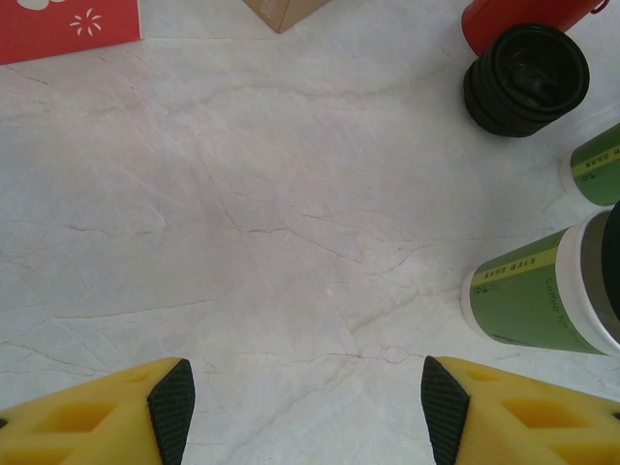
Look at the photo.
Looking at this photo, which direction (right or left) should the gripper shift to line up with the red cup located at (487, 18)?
Right.
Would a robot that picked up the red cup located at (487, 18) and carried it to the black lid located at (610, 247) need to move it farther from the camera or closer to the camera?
Closer.
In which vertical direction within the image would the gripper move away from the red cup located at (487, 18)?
Down.
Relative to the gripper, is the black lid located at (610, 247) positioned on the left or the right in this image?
Right.
